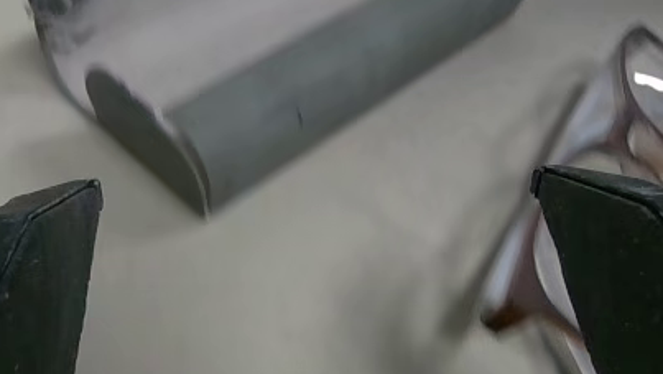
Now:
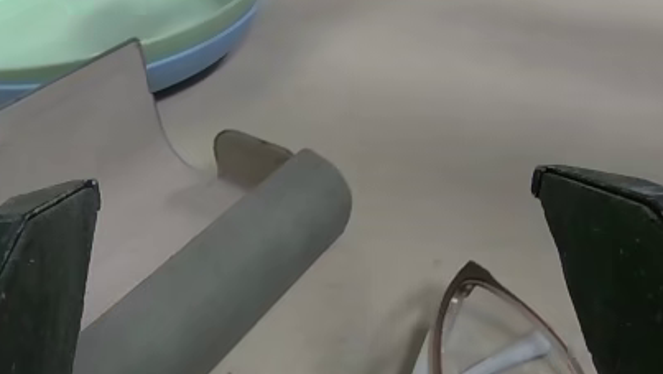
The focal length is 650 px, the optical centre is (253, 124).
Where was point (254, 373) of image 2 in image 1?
[442, 92]
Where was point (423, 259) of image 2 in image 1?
[583, 39]
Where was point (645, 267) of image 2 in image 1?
on the gripper
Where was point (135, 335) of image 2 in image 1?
[367, 30]
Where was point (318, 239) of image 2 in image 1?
[497, 7]
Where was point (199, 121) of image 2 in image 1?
out of view
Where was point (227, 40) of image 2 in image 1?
out of view
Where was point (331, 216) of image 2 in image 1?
out of view
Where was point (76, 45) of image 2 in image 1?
out of view
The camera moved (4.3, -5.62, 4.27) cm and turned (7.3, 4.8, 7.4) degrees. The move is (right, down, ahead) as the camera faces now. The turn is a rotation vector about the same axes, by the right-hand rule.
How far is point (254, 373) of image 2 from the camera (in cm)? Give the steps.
Same point in image 1: (442, 92)
Lens distortion: small
Corrected for the turn = (442, 92) rotated by (-7.3, -4.8, -7.4) degrees = (384, 154)
Shift in y = 154 - 373 = -219 px
Pixels from centre = 154 - 124 = 30 px
Depth = (focal length * move down - pixels from centre * move ahead) / shift = (650 * (-5.62) - 30 * 4.27) / (-219) = (-3653 - 128.1) / (-219) = -3781.1 / (-219) = 17.3 cm
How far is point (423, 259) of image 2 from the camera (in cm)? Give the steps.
Same point in image 1: (583, 39)
Lens distortion: small
Corrected for the turn = (583, 39) rotated by (-7.3, -4.8, -7.4) degrees = (506, 87)
Shift in y = 87 - 259 = -172 px
Pixels from centre = 87 - 124 = -37 px
Depth = (focal length * move down - pixels from centre * move ahead) / shift = (650 * (-5.62) - (-37) * 4.27) / (-172) = (-3653 - (-157.99)) / (-172) = -3495.01 / (-172) = 20.3 cm
